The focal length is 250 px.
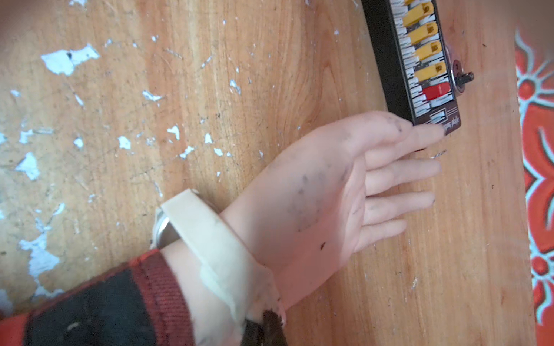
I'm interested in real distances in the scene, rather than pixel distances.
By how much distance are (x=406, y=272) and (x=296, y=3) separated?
21.1cm

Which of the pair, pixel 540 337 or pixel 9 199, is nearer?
pixel 9 199

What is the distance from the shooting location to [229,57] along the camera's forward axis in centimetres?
14.3

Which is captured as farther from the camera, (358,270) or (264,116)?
(358,270)

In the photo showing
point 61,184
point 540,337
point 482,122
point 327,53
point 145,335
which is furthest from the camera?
point 540,337

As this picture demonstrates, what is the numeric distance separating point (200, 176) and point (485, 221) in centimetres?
32.6

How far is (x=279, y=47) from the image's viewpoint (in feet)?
0.528

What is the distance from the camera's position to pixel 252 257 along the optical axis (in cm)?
9.6

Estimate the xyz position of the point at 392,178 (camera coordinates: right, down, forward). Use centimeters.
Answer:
(7.9, 0.4, 17.7)

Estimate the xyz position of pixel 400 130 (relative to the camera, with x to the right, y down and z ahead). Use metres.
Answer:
(0.076, -0.024, 0.162)

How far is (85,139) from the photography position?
104mm

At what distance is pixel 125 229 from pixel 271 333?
78 millimetres

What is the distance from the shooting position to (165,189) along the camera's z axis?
4.69 inches

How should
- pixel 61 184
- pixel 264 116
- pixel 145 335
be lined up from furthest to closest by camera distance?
pixel 264 116 → pixel 61 184 → pixel 145 335

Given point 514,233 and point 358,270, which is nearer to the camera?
point 358,270

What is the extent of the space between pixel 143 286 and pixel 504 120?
427 millimetres

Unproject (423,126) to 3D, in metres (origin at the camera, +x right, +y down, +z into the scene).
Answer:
(0.104, -0.030, 0.187)

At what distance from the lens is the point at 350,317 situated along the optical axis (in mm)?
177

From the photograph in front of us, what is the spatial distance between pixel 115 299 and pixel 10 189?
0.195 ft

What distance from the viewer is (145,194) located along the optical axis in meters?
0.115

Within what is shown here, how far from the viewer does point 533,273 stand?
38.7 centimetres

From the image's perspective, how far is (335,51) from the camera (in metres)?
0.187
